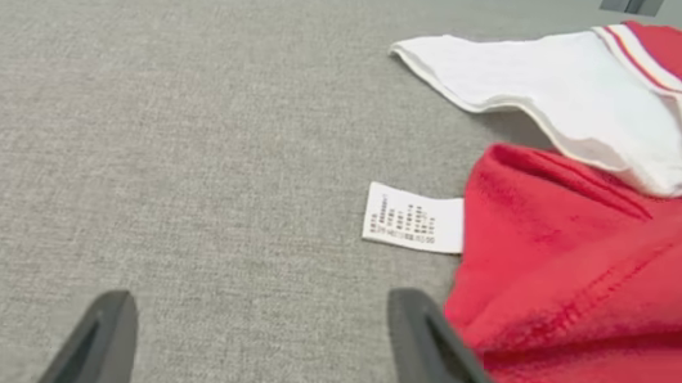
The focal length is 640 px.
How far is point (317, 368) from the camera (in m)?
0.164
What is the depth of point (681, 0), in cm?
65.9
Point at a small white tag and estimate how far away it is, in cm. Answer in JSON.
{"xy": [412, 220], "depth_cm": 20.4}
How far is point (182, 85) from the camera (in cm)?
26.2
